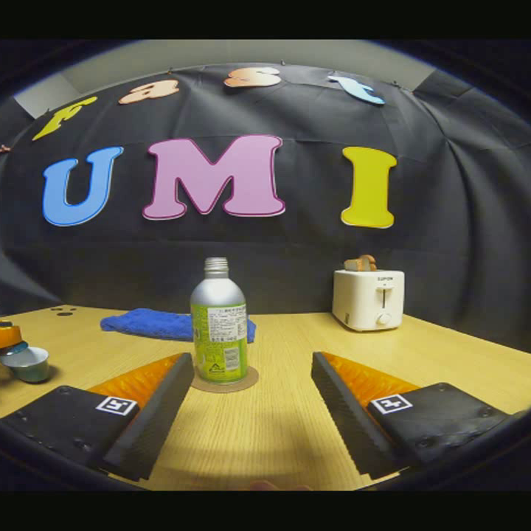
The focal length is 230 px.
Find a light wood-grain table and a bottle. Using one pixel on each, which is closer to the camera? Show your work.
Light wood-grain table: at (265, 434), depth: about 16.7 cm
Bottle: at (219, 320), depth: about 25.0 cm
Depths: 16.7 < 25.0
Closer: light wood-grain table
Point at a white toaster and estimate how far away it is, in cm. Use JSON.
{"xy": [368, 299], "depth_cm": 45.0}
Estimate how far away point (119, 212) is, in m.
0.55
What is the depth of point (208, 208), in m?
0.57
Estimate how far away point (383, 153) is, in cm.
54.1
